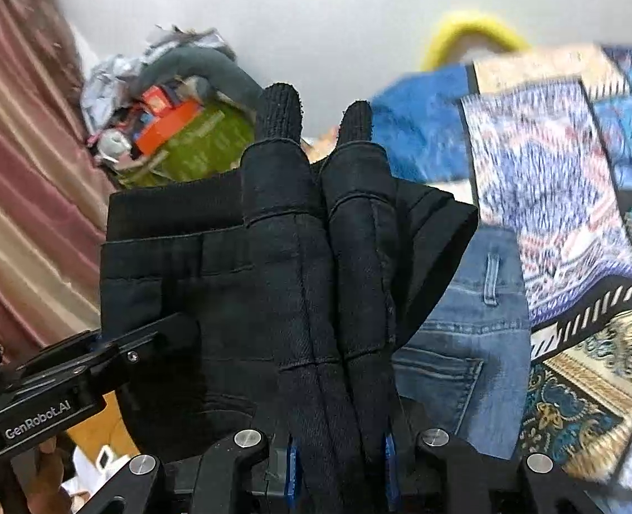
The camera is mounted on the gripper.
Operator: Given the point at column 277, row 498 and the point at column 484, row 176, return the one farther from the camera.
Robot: point at column 484, row 176
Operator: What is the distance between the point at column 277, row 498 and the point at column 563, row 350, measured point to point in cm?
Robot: 21
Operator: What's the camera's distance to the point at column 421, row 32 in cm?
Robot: 94
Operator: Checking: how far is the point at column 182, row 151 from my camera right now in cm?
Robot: 119
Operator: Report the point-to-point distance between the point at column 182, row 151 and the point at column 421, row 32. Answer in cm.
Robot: 95
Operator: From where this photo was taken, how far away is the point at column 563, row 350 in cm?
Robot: 18
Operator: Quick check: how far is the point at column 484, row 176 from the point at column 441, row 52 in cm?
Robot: 92
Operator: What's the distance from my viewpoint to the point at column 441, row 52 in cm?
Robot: 97
